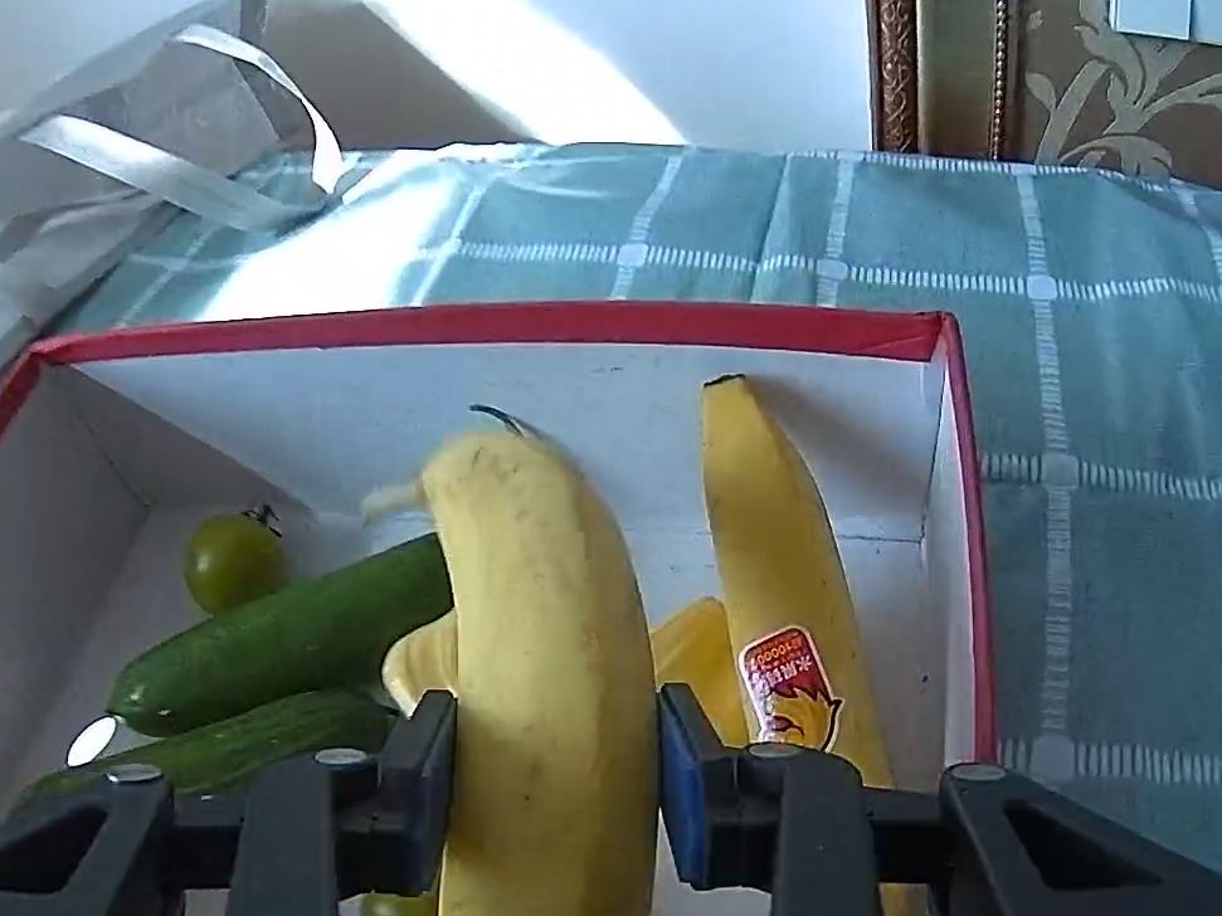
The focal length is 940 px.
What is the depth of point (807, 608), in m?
0.22
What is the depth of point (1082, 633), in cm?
24.8
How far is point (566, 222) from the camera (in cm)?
43.6
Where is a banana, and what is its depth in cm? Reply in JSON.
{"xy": [546, 881], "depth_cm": 11.0}
